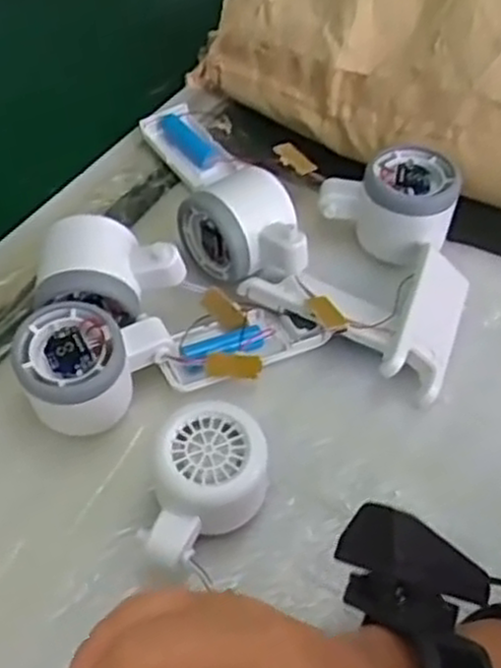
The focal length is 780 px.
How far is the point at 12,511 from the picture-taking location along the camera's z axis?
404 mm

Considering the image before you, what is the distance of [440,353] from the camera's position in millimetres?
457

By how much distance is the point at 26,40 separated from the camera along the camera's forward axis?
0.725m

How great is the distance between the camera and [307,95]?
1.844ft

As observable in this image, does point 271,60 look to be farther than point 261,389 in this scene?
Yes

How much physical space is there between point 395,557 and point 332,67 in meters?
0.363

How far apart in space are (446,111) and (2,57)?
0.407m

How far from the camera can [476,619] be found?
327 millimetres

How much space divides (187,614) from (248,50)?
42.6 cm

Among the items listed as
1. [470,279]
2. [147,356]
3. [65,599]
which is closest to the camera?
[65,599]

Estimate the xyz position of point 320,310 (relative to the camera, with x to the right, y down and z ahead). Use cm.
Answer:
(4.0, -1.2, 45.9)

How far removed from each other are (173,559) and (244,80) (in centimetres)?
35.6

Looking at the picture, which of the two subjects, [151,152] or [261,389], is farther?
[151,152]

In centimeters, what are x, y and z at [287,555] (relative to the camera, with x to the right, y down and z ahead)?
(1.9, 11.6, 40.0)

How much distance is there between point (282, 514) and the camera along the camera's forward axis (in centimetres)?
41.3

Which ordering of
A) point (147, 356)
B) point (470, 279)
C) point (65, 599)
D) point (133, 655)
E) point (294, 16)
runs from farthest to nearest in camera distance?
point (294, 16), point (470, 279), point (147, 356), point (65, 599), point (133, 655)

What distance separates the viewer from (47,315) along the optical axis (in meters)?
0.419

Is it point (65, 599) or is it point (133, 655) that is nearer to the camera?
point (133, 655)

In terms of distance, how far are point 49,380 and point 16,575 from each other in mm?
102

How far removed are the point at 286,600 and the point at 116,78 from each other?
501mm

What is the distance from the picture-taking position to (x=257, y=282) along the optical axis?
478mm

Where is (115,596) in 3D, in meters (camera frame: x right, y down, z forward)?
(-0.068, 0.132, 0.378)

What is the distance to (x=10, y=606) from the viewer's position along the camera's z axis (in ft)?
1.243
